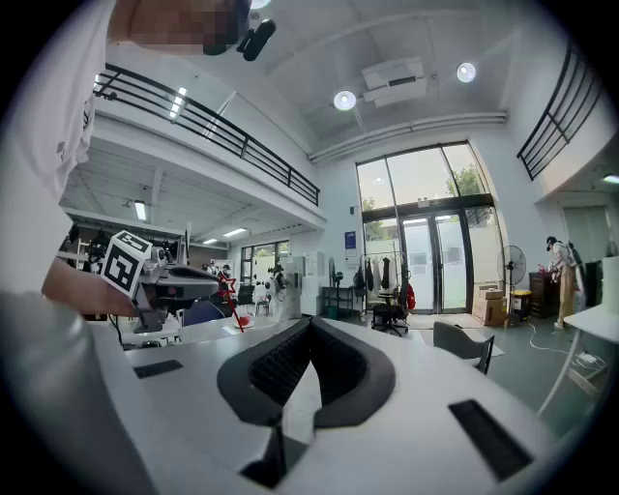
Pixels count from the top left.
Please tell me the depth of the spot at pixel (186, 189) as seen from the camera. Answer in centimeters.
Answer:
about 217.5 centimeters
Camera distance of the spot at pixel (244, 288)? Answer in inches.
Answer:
about 157.6 inches
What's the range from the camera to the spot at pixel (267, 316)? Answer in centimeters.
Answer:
about 387.9 centimeters
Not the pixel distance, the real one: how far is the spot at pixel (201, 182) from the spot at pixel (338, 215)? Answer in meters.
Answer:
about 3.275 meters
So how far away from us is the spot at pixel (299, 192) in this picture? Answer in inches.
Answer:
about 143.4 inches
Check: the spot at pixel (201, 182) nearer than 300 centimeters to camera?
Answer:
yes
